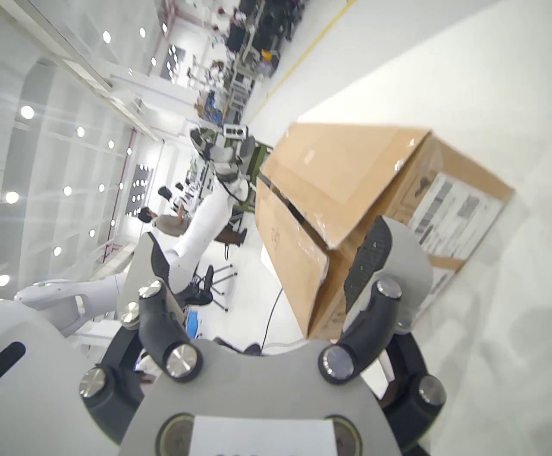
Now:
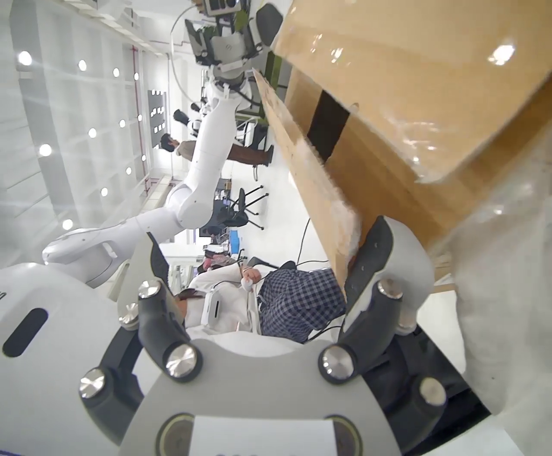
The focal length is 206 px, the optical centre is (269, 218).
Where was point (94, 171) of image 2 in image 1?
[55, 228]
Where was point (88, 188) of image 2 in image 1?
[41, 244]
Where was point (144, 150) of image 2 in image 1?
[115, 215]
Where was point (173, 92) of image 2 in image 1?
[160, 170]
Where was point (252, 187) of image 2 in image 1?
[221, 265]
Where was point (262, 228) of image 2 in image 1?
[226, 309]
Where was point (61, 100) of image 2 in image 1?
[48, 156]
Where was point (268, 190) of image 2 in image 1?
[237, 269]
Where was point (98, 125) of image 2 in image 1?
[75, 185]
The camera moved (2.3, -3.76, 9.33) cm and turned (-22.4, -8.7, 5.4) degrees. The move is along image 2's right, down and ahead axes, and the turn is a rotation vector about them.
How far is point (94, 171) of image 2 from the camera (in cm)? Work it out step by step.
In image 1: (55, 228)
Lens distortion: too large to triangulate
Estimated depth ≈ 472.5 cm
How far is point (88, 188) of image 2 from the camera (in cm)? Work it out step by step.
In image 1: (41, 244)
Lens distortion: too large to triangulate
Estimated depth ≈ 461.4 cm
